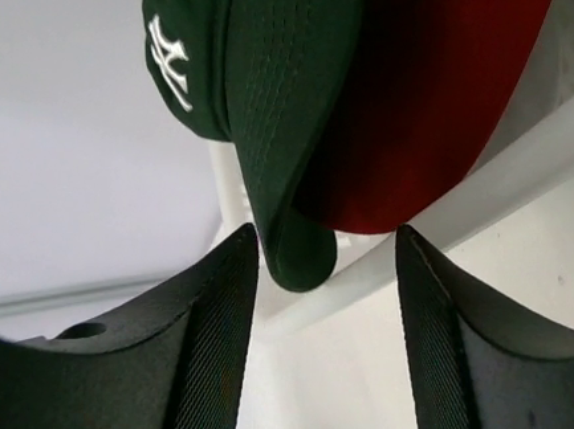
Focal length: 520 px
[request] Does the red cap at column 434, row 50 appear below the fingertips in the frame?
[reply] No
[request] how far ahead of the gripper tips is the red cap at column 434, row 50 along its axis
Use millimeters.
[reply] About 53 mm
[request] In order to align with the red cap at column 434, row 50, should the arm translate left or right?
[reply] Right
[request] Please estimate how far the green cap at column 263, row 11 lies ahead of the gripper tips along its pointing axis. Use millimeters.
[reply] About 47 mm
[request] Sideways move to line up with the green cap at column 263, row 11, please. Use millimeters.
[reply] Left 19 mm
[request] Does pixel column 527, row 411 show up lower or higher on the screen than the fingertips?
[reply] Lower
